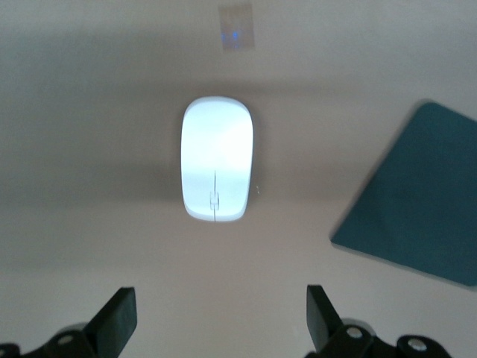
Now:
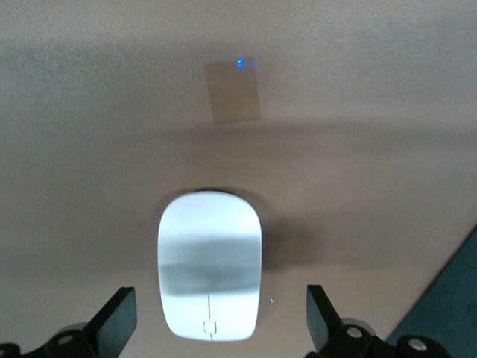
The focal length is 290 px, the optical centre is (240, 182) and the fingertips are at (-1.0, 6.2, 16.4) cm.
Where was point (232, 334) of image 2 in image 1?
[230, 208]
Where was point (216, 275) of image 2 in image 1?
[221, 159]
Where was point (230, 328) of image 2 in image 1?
[229, 200]
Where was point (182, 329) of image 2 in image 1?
[194, 199]
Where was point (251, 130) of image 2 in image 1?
[248, 56]
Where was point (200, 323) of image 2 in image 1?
[208, 193]
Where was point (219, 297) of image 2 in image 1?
[222, 172]
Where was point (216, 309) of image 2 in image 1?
[220, 181]
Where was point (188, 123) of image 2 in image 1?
[205, 48]
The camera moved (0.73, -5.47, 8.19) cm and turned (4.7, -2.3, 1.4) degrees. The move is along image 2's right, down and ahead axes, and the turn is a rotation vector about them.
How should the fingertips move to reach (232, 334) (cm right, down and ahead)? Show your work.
Match in image 1: (230, 208)
Lens distortion: small
With the camera's turn undone = (230, 208) rotated by (-4.7, 2.3, -1.4) degrees = (243, 232)
Parallax in y = 232 - 334 = -102 px
Pixels from centre = 232 - 182 = 50 px
Depth = (focal length · move down - pixels from centre · move ahead) / parallax = (290 · (-5.47) - 50 · 8.19) / (-102) = (-1586.3 - 409.5) / (-102) = -1995.8 / (-102) = 19.6 cm
Right of the camera = (x - centre x) · depth / focal length = (232 - 240) · 19.6 / 290 = -0.5 cm
Down from the camera = (y - centre y) · depth / focal length = (334 - 182) · 19.6 / 290 = 10.3 cm
From the fingertips = (right, down, depth) - fingertips = (-0.5, 10.3, 19.6) - (-1.0, 6.2, 16.4) = (0.5, 4.1, 3.2) cm
Between the fingers? no
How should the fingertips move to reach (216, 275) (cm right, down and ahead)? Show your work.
Match in image 1: (221, 159)
Lens distortion: small
With the camera's turn undone = (221, 159) rotated by (-4.7, 2.3, -1.4) degrees = (232, 183)
Parallax in y = 183 - 275 = -92 px
Pixels from centre = 183 - 182 = 1 px
Depth = (focal length · move down - pixels from centre · move ahead) / parallax = (290 · (-5.47) - 1 · 8.19) / (-92) = (-1586.3 - 8.19) / (-92) = -1594.49 / (-92) = 17.3 cm
Right of the camera = (x - centre x) · depth / focal length = (216 - 240) · 17.3 / 290 = -1.4 cm
Down from the camera = (y - centre y) · depth / focal length = (275 - 182) · 17.3 / 290 = 5.5 cm
From the fingertips = (right, down, depth) - fingertips = (-1.4, 5.5, 17.3) - (-1.0, 6.2, 16.4) = (-0.4, -0.7, 0.9) cm
Between the fingers? maybe
